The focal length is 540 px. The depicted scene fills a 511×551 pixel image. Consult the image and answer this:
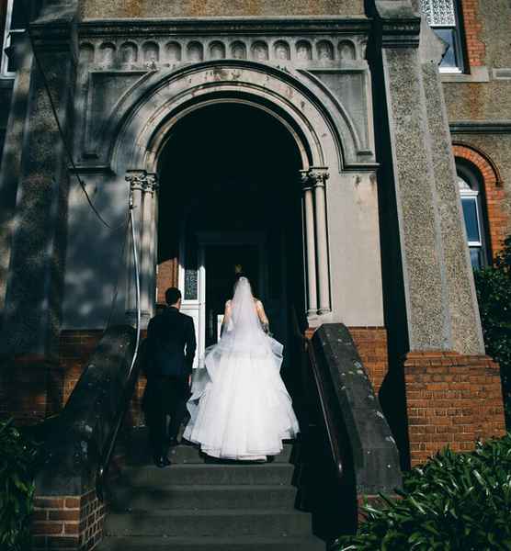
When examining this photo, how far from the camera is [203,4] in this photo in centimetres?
796

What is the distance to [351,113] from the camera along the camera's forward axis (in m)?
7.50

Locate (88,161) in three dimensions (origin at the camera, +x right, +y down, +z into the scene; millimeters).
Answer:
(-2245, -1540, 7262)

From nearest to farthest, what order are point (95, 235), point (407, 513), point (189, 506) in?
point (407, 513) → point (189, 506) → point (95, 235)

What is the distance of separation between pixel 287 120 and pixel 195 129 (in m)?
1.53

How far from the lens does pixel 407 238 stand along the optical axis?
22.0 ft

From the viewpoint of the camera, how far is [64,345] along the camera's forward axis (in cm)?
676

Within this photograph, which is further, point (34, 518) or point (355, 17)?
point (355, 17)

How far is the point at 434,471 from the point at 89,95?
6379mm

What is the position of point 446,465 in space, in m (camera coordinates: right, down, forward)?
(1.79, 1.78, 5.06)

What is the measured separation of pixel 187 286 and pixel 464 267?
4.79 m

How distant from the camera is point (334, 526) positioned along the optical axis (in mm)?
4816

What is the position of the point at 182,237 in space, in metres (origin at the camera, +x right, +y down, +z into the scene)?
(-1.31, -0.69, 9.70)

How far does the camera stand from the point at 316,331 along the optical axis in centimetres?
655

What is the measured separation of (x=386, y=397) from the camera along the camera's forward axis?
6660 millimetres

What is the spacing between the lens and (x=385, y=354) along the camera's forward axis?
686cm

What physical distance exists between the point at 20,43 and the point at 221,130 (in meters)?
3.16

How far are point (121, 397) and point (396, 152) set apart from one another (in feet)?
14.8

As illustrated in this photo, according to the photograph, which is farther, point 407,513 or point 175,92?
point 175,92

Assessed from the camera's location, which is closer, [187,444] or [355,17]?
[187,444]

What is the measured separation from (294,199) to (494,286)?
3.41m

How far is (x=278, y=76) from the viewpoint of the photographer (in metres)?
7.62

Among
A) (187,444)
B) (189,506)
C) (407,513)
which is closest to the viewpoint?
(407,513)
